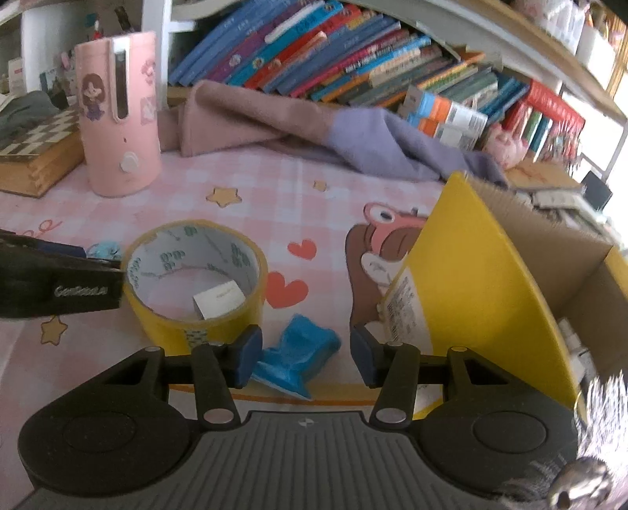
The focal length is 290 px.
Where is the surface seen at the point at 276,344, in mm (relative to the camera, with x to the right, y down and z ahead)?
(-18, 54, 185)

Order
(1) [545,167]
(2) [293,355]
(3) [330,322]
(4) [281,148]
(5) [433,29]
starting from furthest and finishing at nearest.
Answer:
(5) [433,29] → (1) [545,167] → (4) [281,148] → (3) [330,322] → (2) [293,355]

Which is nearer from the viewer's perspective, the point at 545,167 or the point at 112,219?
the point at 112,219

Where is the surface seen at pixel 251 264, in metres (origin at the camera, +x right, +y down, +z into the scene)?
(-0.033, 0.002, 0.182)

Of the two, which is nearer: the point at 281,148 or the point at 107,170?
the point at 107,170

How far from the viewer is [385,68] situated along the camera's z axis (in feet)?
1.35

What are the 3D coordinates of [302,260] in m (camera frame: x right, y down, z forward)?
(-0.002, -0.001, 0.243)

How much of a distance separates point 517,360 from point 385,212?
25.5cm

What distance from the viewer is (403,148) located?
0.39m

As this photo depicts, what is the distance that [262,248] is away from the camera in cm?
24.5

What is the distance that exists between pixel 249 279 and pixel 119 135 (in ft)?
0.62

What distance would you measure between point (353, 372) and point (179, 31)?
1.766 ft

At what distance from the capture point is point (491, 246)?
0.355ft

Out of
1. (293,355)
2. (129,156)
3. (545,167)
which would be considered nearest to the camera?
(293,355)

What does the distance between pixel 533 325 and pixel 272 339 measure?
152 mm

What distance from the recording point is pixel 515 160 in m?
0.40

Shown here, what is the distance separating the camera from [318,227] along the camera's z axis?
0.911 feet

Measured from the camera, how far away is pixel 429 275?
0.517 ft

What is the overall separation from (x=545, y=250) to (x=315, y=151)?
0.30 meters

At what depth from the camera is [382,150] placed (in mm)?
367

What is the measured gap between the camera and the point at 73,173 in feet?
0.90

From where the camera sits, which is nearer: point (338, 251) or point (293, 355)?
point (293, 355)

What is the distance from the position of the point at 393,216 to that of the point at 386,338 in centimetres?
16.3
